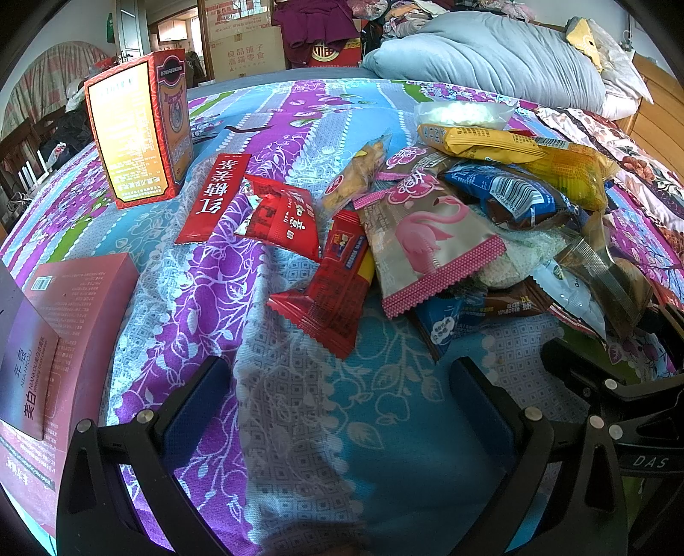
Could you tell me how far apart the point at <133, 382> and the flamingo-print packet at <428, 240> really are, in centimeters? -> 14.2 cm
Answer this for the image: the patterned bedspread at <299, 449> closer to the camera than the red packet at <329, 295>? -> yes
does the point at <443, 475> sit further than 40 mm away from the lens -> yes
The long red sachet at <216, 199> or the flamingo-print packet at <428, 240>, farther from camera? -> the long red sachet
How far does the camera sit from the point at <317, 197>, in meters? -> 0.173 m
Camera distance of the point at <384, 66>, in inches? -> 22.8 in
